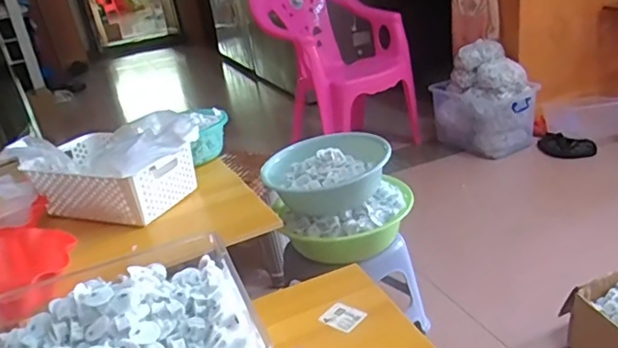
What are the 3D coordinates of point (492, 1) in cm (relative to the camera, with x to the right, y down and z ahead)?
(72.4, -67.9, 215.3)

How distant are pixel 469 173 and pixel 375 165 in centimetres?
97.4

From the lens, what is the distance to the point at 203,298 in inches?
28.09

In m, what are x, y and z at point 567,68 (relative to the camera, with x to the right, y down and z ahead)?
(1.115, -0.456, 2.319)

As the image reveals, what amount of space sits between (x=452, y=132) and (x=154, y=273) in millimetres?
1740

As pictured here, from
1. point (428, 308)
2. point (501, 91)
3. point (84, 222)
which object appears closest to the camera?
point (84, 222)

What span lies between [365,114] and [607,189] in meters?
1.05

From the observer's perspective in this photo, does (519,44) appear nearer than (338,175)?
No

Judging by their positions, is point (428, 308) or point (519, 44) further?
point (519, 44)

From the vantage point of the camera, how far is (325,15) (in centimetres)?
227.9

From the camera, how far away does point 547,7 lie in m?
2.15

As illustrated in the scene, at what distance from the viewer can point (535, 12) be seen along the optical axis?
7.094 feet

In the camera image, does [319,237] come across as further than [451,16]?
No

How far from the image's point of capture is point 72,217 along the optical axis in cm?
112.7

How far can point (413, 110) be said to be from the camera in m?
2.32

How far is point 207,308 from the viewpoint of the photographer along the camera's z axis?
0.69 metres

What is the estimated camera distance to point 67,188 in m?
1.08

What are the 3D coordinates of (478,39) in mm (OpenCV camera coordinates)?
(678, -534, 2176)

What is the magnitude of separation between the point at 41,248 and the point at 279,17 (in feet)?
4.91

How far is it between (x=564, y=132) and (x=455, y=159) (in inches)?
17.06

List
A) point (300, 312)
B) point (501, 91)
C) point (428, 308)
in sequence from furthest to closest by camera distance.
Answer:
point (501, 91) → point (428, 308) → point (300, 312)

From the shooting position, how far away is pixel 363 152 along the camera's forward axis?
1.26 m

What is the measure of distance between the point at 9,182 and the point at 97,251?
0.24m
